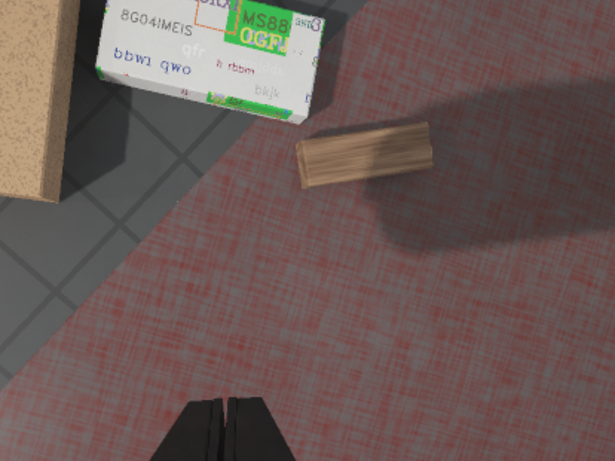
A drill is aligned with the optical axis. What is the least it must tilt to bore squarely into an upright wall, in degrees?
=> 77
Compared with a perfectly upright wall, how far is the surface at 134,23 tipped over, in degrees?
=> 90
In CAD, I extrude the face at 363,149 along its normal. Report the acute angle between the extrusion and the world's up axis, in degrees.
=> 0
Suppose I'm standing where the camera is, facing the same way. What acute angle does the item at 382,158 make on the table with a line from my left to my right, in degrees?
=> 9
